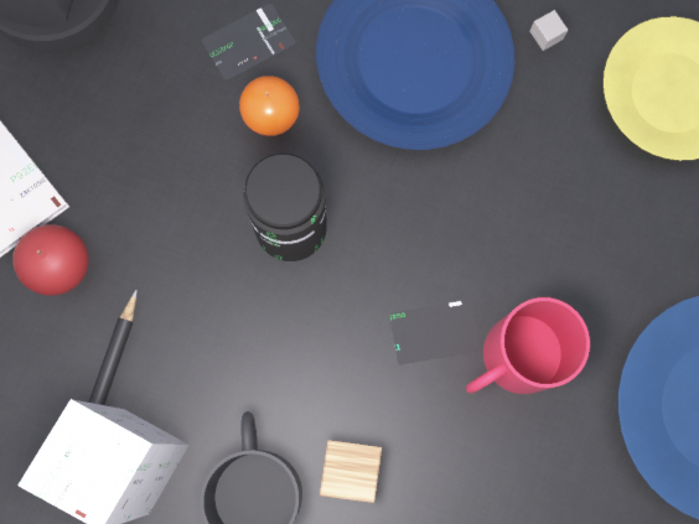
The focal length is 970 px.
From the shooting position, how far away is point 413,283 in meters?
1.00

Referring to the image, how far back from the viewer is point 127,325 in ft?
3.20

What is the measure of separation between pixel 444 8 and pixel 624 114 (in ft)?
0.74

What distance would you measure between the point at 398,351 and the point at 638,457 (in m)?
0.26

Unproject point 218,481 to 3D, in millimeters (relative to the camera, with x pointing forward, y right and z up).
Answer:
(957, -127, -214)

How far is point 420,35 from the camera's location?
1048 millimetres

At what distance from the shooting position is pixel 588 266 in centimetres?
100.5

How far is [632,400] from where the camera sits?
3.161ft

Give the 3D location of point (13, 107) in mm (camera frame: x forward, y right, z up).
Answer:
(1030, -345, 159)

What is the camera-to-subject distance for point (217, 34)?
104.8cm

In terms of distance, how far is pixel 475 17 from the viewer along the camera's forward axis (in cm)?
104.4

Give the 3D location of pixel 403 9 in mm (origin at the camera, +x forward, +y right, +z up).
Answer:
(1053, 59, 274)

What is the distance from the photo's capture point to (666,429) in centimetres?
97.0

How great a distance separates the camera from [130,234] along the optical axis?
1.01 meters

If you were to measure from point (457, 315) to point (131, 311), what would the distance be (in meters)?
0.33
